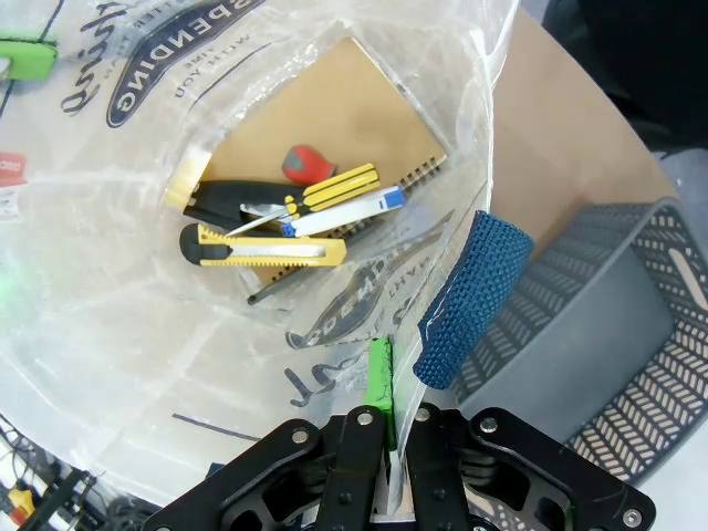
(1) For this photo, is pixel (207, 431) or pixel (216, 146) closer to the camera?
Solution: pixel (207, 431)
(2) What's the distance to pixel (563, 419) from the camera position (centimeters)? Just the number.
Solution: 40.3
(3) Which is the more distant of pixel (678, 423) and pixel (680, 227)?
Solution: pixel (678, 423)
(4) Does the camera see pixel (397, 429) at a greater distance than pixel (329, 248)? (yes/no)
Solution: No.
